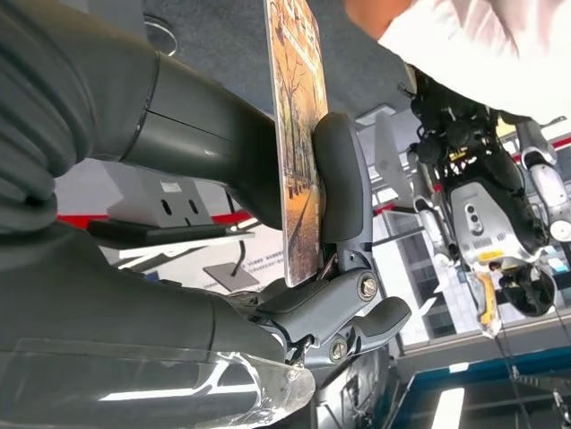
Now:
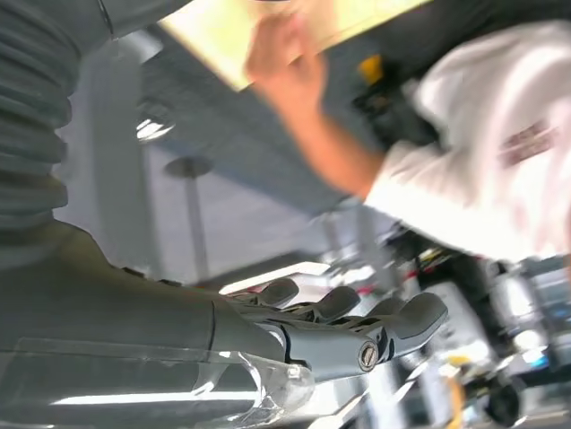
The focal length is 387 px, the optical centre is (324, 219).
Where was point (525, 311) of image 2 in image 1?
[558, 202]
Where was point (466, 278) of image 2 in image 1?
[496, 175]
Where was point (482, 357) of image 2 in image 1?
[514, 251]
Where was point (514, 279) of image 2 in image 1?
[548, 170]
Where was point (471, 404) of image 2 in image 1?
[500, 299]
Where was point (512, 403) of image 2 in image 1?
[543, 292]
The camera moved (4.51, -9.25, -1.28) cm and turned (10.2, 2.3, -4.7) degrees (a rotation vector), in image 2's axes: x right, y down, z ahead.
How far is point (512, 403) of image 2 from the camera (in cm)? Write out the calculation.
In image 1: (543, 292)
Lens distortion: small
With the camera's turn undone = (543, 292) rotated by (-10.2, -2.3, 4.7) degrees = (525, 382)
Shift in y = 382 - 403 = -21 px
Pixels from centre = 382 - 219 = 163 px
Depth = (focal length * move down - pixels from centre * move ahead) / shift = (387 * (-9.25) - 163 * (-1.28)) / (-21) = (-3579.75 - (-208.64)) / (-21) = -3371.11 / (-21) = 160.5 cm
